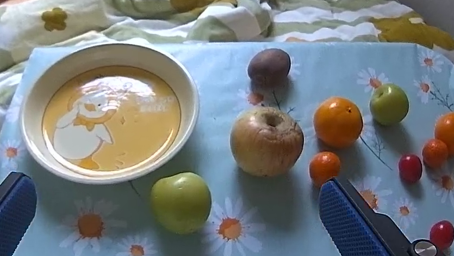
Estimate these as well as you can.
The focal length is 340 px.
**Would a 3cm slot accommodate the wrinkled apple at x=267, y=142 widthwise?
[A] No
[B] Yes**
A

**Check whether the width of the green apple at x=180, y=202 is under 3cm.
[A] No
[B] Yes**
A

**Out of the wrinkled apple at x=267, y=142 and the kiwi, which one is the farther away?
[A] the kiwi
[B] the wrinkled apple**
A

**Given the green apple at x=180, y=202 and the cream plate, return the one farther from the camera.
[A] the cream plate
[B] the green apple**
A

